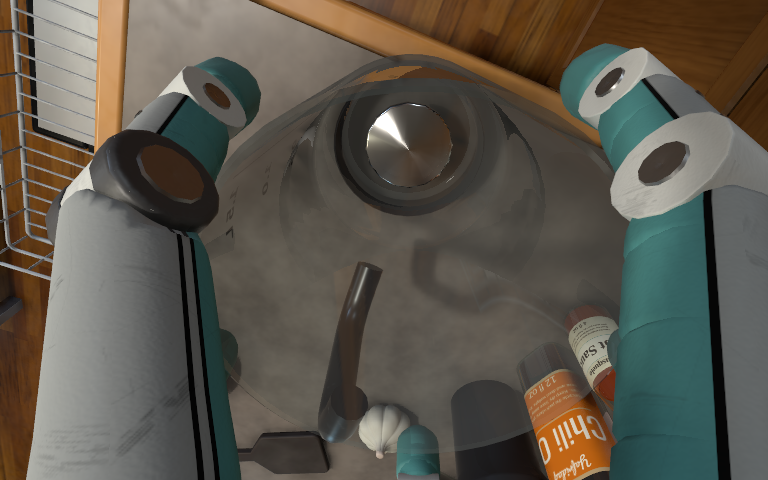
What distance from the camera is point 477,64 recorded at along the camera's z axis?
282mm

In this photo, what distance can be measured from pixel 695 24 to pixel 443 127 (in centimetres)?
56.0

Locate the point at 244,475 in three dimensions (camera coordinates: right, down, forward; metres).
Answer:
(-0.180, 0.304, 0.533)

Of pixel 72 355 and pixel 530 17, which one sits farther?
pixel 530 17

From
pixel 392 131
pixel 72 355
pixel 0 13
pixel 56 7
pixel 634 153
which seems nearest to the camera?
pixel 72 355

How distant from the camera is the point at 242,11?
27.2cm

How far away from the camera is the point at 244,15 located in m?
0.273

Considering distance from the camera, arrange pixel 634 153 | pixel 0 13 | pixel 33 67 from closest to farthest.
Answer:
pixel 634 153 < pixel 33 67 < pixel 0 13

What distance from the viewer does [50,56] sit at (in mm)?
1003

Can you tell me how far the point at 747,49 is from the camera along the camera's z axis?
47.9 cm

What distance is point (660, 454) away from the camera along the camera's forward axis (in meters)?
0.039

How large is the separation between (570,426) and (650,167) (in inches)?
12.67

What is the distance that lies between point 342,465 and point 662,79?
546 millimetres

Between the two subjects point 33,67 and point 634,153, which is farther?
point 33,67

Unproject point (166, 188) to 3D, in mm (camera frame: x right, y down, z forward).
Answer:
(-31, -7, 59)

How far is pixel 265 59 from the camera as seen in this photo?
28.6 cm

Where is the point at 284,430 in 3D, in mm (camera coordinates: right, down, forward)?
(-117, 223, 484)

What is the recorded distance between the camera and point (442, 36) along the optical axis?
1088mm

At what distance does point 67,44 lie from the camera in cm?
98.9

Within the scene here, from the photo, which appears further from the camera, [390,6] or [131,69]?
[390,6]

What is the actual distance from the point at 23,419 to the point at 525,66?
8.627 feet

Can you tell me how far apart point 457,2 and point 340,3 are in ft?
3.036

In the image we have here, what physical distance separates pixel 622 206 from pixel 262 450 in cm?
53.0
